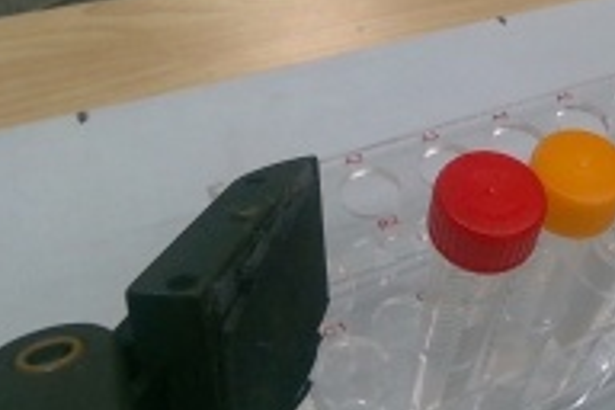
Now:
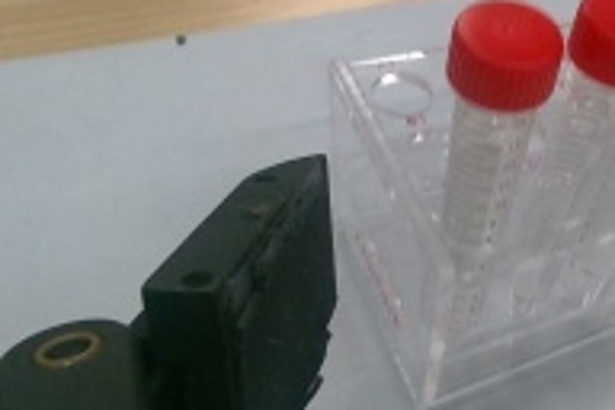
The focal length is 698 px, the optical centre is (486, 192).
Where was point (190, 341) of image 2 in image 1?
on the gripper
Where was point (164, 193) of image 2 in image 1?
[61, 300]
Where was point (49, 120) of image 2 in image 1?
out of view
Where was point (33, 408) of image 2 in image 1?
on the gripper
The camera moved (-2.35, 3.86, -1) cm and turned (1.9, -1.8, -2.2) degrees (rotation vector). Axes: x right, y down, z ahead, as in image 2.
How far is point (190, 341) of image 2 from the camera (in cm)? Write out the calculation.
Match in image 1: it moves with the camera, so can't triangulate
Depth by eye ≈ 6.6 cm
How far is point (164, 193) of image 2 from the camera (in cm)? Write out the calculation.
Match in image 1: (61, 300)
Lens distortion: small
Corrected for the turn = (61, 300) rotated by (-1.9, 1.8, 2.2) degrees = (84, 306)
Parallax in y = 306 - 193 = 113 px
Pixels from centre = 306 - 192 = 114 px
Depth = (focal length × move down - pixels from centre × move ahead) / parallax = (698 × 3.86 - 114 × (-1)) / 113 = (2694.28 - (-114)) / 113 = 2808.28 / 113 = 24.9 cm
